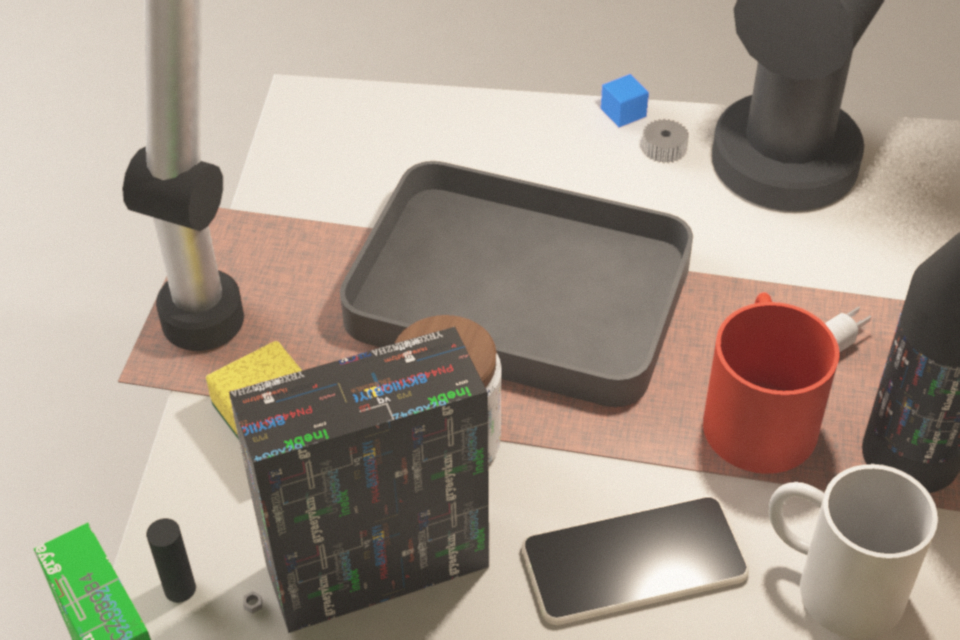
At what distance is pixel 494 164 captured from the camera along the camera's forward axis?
1.392m

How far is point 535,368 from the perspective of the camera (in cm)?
119.2

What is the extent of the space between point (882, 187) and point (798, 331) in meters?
0.282

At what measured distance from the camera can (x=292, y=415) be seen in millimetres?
935

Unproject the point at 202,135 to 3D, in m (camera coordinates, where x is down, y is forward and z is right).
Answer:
(-0.321, 2.596, -0.483)

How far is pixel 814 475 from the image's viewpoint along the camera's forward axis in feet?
3.773

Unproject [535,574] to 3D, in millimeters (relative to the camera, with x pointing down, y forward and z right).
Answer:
(185, 1086, 40)

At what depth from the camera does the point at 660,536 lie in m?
1.107

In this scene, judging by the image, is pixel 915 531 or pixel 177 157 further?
pixel 177 157

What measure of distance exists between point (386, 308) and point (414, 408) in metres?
0.336

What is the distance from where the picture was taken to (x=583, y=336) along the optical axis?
4.077ft

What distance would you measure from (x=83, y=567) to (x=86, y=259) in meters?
1.574

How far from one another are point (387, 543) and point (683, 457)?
264 mm

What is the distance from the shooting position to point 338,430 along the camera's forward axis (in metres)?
0.927

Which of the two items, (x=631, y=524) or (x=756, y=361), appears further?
(x=756, y=361)

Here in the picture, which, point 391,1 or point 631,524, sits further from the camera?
point 391,1

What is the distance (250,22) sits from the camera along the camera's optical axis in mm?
2808
